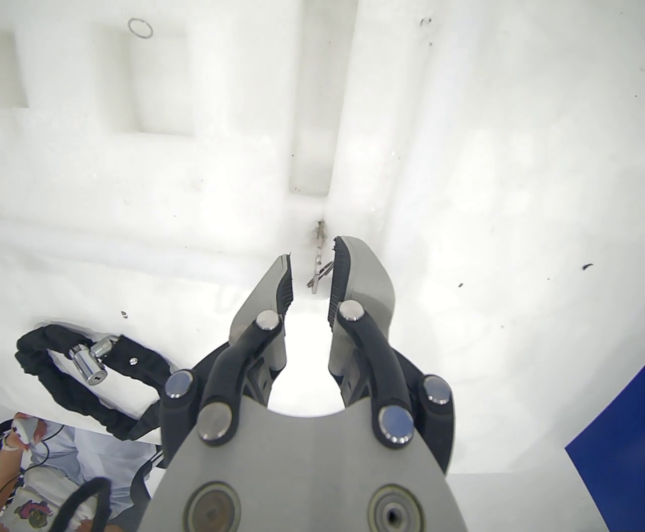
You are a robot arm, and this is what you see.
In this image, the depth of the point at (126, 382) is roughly 29.2 centimetres.
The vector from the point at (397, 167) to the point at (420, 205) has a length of 2.5 centimetres.
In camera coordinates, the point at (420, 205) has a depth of 12.7 centimetres.
